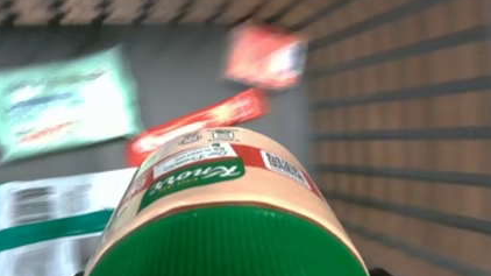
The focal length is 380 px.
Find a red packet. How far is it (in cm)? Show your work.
Pixel: (242, 108)
Endpoints: (126, 154), (266, 98)
Span in pixels = √((266 - 126)² + (154 - 98)²) = 151 px
True span ≈ 15.6 cm
Distance from the camera = focal length · true span / span in pixels = 380 · 15.6 / 151 = 39.3 cm
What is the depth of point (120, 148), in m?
0.357
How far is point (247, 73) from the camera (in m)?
0.378
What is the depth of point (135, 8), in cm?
32.1
